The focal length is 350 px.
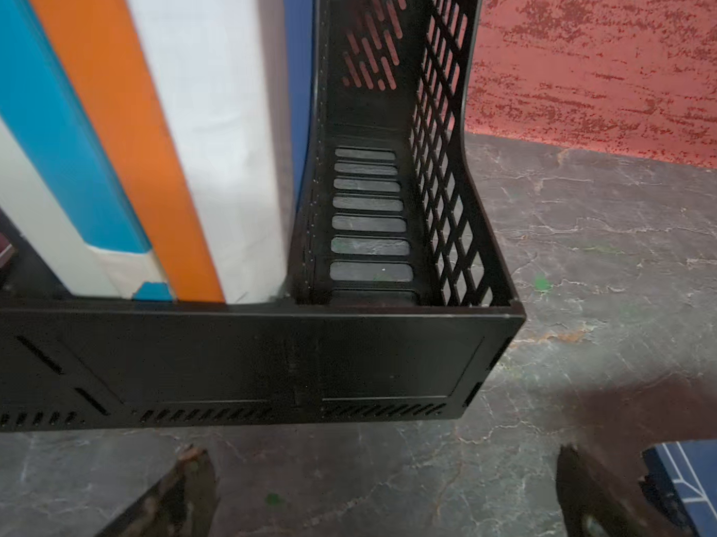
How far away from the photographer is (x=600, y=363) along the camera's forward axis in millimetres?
207

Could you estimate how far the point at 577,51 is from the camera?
343 mm

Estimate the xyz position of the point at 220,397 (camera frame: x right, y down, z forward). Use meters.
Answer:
(-0.058, 0.051, 0.153)

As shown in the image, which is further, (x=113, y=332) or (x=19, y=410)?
(x=19, y=410)

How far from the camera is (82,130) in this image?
0.083 metres

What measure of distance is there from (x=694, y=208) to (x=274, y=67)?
0.433m

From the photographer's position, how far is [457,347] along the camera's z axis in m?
0.131

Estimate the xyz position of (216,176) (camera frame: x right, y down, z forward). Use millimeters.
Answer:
(-34, -21, 87)

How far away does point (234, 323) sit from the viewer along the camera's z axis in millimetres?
116

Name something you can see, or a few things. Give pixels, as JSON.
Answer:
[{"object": "black mesh file rack", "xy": [216, 356]}]

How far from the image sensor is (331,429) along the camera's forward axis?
0.581ft

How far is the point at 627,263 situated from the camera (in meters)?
0.268

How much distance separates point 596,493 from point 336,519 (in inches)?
4.51

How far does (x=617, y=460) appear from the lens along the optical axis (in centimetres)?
17.2

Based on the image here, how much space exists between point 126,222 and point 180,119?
40 mm

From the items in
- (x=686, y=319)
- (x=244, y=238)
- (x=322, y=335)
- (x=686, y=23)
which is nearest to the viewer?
(x=244, y=238)

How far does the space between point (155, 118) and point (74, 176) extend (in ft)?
0.103

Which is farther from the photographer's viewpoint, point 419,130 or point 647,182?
point 647,182
